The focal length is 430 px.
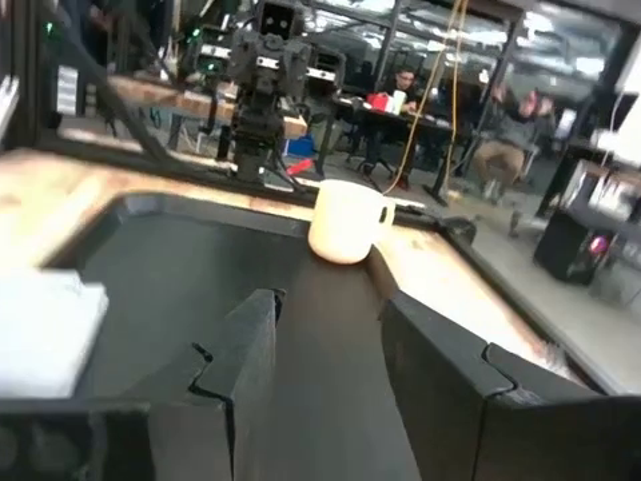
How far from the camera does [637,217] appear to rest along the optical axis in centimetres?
331.4

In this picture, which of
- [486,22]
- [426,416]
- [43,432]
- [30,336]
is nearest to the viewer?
[43,432]

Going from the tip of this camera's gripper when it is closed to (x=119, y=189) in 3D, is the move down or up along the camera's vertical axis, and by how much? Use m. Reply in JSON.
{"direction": "up", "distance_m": 0.094}

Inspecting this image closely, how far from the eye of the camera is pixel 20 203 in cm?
50.1

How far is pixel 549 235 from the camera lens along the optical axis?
3.571 metres

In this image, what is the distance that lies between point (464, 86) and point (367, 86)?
38.56 inches

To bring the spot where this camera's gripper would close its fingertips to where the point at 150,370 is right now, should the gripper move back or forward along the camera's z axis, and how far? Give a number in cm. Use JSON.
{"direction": "forward", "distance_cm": 20.4}

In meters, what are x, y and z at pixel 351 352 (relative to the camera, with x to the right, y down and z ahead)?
(0.029, 0.104, 0.408)

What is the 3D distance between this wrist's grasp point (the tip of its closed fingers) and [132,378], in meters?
0.250

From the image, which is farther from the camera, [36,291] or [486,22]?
[486,22]

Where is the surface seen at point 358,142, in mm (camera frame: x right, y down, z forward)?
(379, -1000, 4458)

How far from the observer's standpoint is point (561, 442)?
0.049 metres

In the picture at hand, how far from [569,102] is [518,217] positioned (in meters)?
1.271

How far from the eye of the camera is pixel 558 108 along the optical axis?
4.561m

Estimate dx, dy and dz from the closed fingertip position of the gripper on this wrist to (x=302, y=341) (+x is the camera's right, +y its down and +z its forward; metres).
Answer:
(-0.022, 0.075, 0.292)

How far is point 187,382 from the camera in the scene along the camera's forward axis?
6.0cm

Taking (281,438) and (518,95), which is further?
(518,95)

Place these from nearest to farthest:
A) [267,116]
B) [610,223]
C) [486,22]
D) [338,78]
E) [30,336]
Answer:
[30,336], [338,78], [267,116], [610,223], [486,22]

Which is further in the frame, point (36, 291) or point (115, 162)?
point (115, 162)

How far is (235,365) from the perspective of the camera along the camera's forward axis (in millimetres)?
66

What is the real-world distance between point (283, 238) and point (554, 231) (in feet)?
11.381

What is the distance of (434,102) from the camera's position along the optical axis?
4.419 m

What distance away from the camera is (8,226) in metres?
0.443

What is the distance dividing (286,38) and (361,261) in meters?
0.310

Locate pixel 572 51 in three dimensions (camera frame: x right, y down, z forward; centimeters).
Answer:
(254.0, -191.3, 449.9)

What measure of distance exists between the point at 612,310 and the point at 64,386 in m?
3.626

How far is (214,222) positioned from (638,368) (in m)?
2.686
